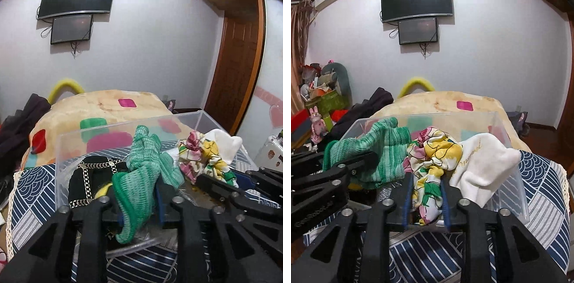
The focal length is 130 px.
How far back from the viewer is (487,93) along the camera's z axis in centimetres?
140.4

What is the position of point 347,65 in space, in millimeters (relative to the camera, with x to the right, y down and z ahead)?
(-1056, -978, 1244)

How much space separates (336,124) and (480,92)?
4.720 ft

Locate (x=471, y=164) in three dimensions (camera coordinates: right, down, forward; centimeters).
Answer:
(3.7, 2.2, 12.4)

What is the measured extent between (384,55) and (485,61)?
1104 millimetres

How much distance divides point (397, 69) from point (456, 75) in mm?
646

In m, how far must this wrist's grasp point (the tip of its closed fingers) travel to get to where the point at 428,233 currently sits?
0.074

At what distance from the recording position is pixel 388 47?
1.152 meters

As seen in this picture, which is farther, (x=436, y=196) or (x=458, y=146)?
(x=458, y=146)

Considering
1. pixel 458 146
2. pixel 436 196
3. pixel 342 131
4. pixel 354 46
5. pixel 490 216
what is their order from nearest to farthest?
pixel 490 216
pixel 436 196
pixel 458 146
pixel 342 131
pixel 354 46

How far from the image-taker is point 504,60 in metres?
1.128

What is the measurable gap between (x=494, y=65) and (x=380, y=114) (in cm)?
131.3

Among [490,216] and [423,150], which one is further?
[423,150]

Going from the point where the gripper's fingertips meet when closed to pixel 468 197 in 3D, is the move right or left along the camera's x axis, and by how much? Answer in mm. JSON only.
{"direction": "right", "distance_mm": 35}

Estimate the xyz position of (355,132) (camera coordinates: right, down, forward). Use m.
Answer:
(-0.144, -0.018, 0.224)

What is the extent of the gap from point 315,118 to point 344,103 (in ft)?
2.621

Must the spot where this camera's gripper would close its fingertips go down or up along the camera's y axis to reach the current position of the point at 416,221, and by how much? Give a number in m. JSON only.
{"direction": "down", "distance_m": 0.020}

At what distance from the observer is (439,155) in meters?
0.116

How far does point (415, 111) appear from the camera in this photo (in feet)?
1.823

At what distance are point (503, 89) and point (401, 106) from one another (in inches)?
51.42

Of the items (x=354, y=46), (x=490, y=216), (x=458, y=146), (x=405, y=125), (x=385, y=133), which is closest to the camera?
(x=490, y=216)

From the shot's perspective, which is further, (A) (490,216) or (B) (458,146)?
(B) (458,146)

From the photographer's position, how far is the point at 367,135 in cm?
13.8

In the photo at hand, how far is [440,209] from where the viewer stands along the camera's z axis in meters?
0.090

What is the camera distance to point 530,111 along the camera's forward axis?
1446 mm

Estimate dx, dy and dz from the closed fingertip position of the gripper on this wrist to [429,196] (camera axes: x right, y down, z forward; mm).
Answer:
(5, -1, -38)

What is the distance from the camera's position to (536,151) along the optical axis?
1.205 meters
